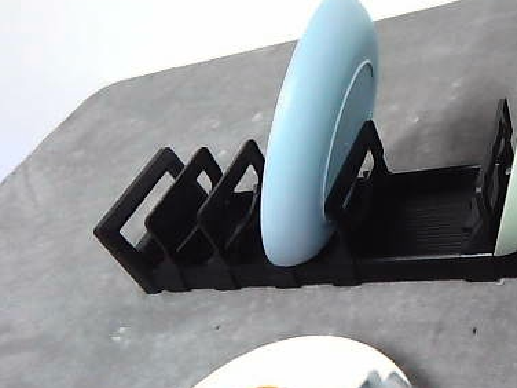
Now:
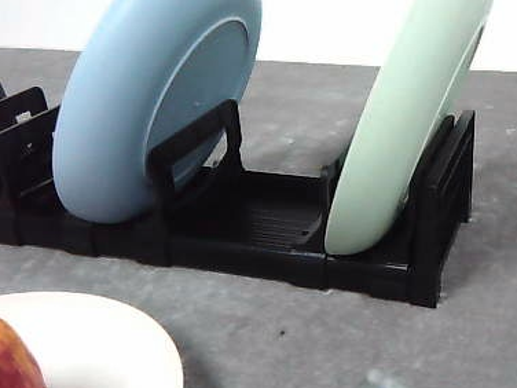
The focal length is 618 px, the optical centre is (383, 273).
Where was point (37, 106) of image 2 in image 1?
[208, 163]
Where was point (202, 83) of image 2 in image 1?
[348, 127]
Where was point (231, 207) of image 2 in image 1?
[390, 211]
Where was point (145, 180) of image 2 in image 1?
[326, 223]
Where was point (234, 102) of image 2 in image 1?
[370, 121]
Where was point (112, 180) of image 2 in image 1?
[305, 237]
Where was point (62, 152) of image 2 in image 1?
[269, 234]
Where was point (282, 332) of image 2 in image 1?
[474, 330]
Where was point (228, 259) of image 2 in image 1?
[408, 269]
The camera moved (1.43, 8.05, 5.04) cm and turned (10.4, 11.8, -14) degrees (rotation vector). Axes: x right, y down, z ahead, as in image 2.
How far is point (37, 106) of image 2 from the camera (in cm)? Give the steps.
Same point in image 1: (208, 163)
Lens distortion: small
With the camera's turn undone = (208, 163) rotated by (-10.4, -11.8, 14) degrees = (88, 214)
Parallax in y = 214 - 106 = 108 px
Pixels from centre = 214 - 273 = -59 px
Depth = (focal length × move down - pixels from centre × move ahead) / parallax = (618 × 8.05 - (-59) × 5.04) / 108 = (4974.9 - (-297.36)) / 108 = 5272.26 / 108 = 48.8 cm
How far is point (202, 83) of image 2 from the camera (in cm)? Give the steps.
Same point in image 1: (348, 127)
Lens distortion: small
With the camera's turn undone = (348, 127) rotated by (-10.4, -11.8, 14) degrees = (244, 219)
Parallax in y = 219 - 83 = 136 px
Pixels from centre = 219 - 273 = -54 px
Depth = (focal length × move down - pixels from centre × move ahead) / parallax = (618 × 8.05 - (-54) × 5.04) / 136 = (4974.9 - (-272.16)) / 136 = 5247.06 / 136 = 38.6 cm
